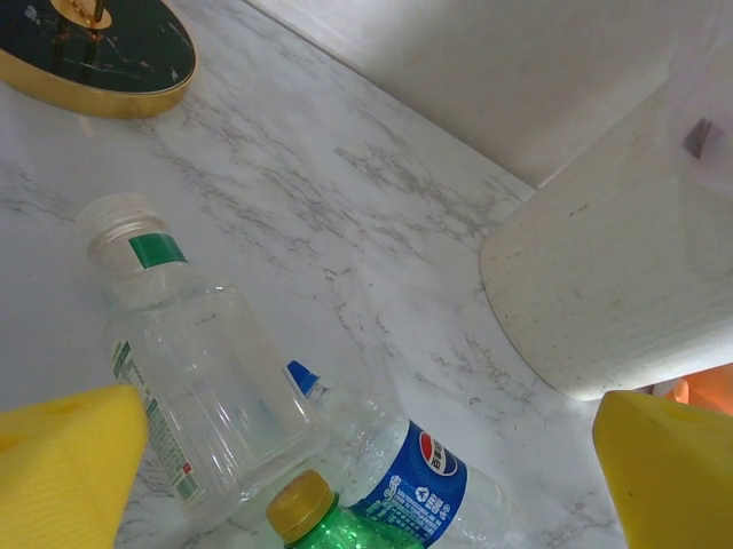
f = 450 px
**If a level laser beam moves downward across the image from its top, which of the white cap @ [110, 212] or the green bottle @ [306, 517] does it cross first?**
The white cap

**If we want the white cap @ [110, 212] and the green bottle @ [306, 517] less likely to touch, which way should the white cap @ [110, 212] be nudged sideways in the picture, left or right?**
Left

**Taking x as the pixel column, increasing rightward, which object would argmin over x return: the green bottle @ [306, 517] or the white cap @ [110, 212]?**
The white cap

